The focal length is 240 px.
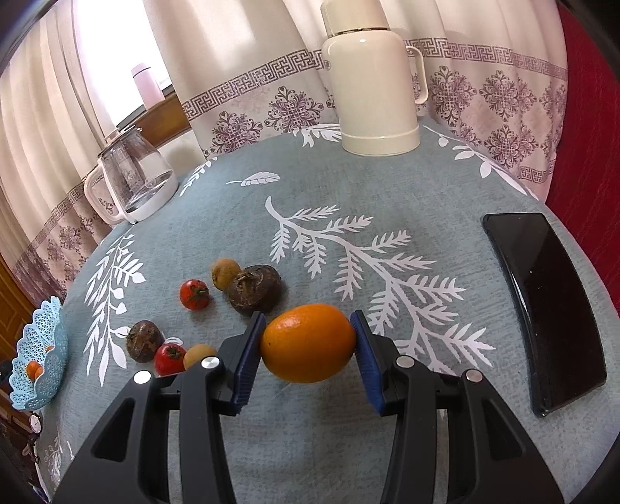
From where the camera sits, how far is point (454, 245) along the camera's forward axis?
16.1cm

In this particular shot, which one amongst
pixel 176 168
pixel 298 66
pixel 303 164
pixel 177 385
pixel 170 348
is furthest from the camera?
pixel 176 168

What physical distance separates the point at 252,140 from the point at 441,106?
1.537 feet

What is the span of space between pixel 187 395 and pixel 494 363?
14.9 centimetres

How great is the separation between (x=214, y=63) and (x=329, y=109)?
0.993 feet

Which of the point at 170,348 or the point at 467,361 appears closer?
the point at 467,361

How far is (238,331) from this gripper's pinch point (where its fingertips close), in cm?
6.4

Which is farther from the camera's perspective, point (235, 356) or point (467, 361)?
point (467, 361)

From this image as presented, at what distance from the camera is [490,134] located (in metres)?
0.461

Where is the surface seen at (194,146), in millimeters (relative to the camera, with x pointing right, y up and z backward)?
(-316, 305, -560)

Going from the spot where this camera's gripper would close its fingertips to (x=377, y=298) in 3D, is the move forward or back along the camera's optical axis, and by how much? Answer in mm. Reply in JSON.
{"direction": "forward", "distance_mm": 22}

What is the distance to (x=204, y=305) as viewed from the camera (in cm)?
18.8

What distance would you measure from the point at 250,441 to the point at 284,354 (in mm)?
70

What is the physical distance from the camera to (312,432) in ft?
0.333

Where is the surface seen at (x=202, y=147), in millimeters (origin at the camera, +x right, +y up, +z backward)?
(-260, 267, -504)

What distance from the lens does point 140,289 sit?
23.7cm

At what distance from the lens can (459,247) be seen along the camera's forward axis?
15.8cm

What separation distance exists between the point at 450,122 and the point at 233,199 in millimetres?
501

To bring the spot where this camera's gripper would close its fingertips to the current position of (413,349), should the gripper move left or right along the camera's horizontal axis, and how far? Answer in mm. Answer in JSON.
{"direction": "right", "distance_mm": 59}

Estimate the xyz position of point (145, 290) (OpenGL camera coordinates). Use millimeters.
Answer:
(-193, -42, -233)

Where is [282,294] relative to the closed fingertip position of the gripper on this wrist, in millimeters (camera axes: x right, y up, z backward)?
(-20, 8, -46)

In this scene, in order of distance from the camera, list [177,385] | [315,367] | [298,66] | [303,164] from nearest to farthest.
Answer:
1. [177,385]
2. [315,367]
3. [303,164]
4. [298,66]

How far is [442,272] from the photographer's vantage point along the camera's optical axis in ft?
0.487

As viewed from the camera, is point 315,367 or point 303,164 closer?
point 315,367

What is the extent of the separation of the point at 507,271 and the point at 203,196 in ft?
1.323

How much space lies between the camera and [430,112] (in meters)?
0.440

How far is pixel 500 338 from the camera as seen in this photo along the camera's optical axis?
10.2 cm
